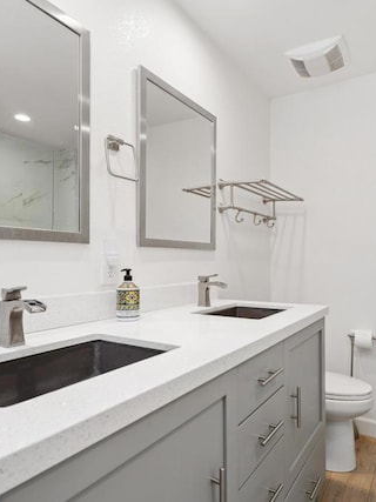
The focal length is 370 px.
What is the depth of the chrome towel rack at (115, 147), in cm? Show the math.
Edges: (107, 134), (136, 182)
True span ≈ 20.6 cm
Span in pixels = √((136 − 107)² + (182 − 134)²) = 56 px
Depth = focal length × true span / span in pixels = 370 × 20.6 / 56 = 136.1 cm
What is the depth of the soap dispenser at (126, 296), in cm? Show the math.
Edges: (128, 267), (128, 319)
True span ≈ 17.6 cm
Span in pixels = 319 − 267 = 52 px
Depth = focal length × true span / span in pixels = 370 × 17.6 / 52 = 125.2 cm
